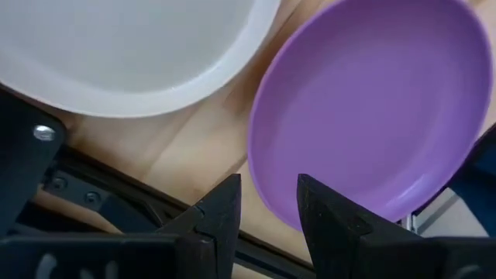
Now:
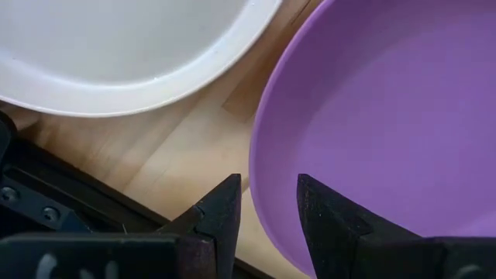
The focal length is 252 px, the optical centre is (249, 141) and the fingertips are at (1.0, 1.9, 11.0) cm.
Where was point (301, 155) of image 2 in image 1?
[283, 143]
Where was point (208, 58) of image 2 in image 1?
[214, 72]
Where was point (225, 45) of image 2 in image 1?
[226, 62]
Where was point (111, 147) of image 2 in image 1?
[133, 143]
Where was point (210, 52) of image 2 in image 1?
[215, 67]
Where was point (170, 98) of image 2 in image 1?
[187, 103]
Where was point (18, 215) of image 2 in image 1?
[65, 200]
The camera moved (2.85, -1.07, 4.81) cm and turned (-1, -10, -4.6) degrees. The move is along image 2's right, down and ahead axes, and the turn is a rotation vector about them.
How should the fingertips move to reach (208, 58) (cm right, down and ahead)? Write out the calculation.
Match in image 1: (214, 72)
Lens distortion: small
With the camera's turn undone = (214, 72) rotated by (1, 10, 4.6) degrees = (264, 67)
Disparity in x = 264 - 208 = 56 px
Pixels from centre = 264 - 249 = 15 px
Depth = (focal length * move right - pixels from centre * move ahead) / disparity = (252 * 2.85 - 15 * 4.81) / 56 = (718.2 - 72.15) / 56 = 646.05 / 56 = 11.5 cm
Right of the camera = (x - centre x) * depth / focal length = (208 - 249) * 11.5 / 252 = -1.9 cm
Down from the camera = (y - centre y) * depth / focal length = (58 - 141) * 11.5 / 252 = -3.8 cm
Offset = (right, down, depth) - fingertips = (-1.9, -3.8, 11.5) - (1.0, 1.9, 11.0) = (-2.9, -5.7, 0.5) cm
Would the fingertips close on that exact spot? no
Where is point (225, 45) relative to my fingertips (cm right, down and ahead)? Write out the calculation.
Match in image 1: (226, 62)
Lens distortion: small
With the camera's turn undone = (226, 62) rotated by (1, 10, 4.6) degrees = (277, 57)
Disparity in x = 277 - 225 = 52 px
Pixels from centre = 277 - 249 = 28 px
Depth = (focal length * move right - pixels from centre * move ahead) / disparity = (252 * 2.85 - 28 * 4.81) / 52 = (718.2 - 134.68) / 52 = 583.52 / 52 = 11.2 cm
Right of the camera = (x - centre x) * depth / focal length = (225 - 249) * 11.2 / 252 = -1.1 cm
Down from the camera = (y - centre y) * depth / focal length = (45 - 141) * 11.2 / 252 = -4.3 cm
Offset = (right, down, depth) - fingertips = (-1.1, -4.3, 11.2) - (1.0, 1.9, 11.0) = (-2.1, -6.2, 0.2) cm
Would the fingertips close on that exact spot? no
